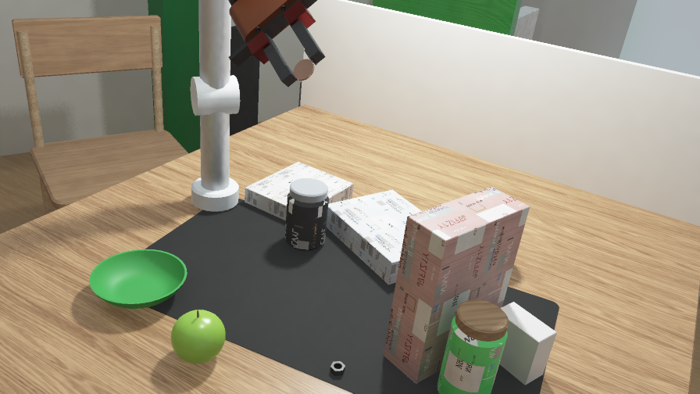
dist the box at (526, 344) to the jar at (306, 214)	37.4 cm.
the jar at (306, 214)-pixel (485, 295) closer to camera	Pixel (485, 295).
farther of the coin at (304, 69) and the box at (526, 344)	The box.
pixel (176, 161) depth	120.1 cm.
camera depth of pixel (268, 18)	61.4 cm.
line length pixel (176, 161) to the coin at (304, 69)	68.7 cm.
pixel (177, 267) camera range	85.4 cm.
